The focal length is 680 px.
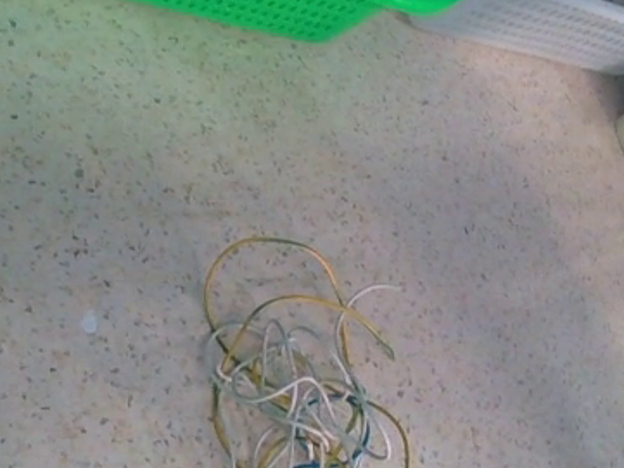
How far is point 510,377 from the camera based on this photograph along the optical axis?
421 mm

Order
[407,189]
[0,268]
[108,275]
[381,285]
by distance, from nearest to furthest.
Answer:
[0,268] < [108,275] < [381,285] < [407,189]

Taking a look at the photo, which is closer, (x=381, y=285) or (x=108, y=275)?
(x=108, y=275)

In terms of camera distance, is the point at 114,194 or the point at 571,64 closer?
the point at 114,194

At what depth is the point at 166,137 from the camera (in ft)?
1.136

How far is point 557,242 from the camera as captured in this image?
0.497 metres

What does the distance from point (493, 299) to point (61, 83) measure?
289 millimetres

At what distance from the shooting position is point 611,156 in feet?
1.920

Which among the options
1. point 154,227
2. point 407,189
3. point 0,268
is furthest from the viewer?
point 407,189

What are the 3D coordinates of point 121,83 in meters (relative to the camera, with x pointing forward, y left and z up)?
(0.342, 0.098, 0.078)

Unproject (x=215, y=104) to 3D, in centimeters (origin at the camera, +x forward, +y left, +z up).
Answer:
(37.0, 5.4, 7.2)

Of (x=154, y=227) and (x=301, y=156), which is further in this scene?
(x=301, y=156)

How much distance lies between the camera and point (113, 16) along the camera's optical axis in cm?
35.3

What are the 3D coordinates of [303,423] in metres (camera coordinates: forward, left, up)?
(0.333, 0.004, -0.091)

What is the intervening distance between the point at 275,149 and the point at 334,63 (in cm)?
9.0

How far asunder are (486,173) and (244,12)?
0.213m

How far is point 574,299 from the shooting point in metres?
0.484

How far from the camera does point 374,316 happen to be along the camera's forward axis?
0.380 meters

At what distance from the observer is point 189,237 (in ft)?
1.092

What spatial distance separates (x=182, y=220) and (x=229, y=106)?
0.079 m

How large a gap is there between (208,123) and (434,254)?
0.163 m

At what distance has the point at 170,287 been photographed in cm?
31.9

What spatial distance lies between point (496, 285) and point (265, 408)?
0.628ft
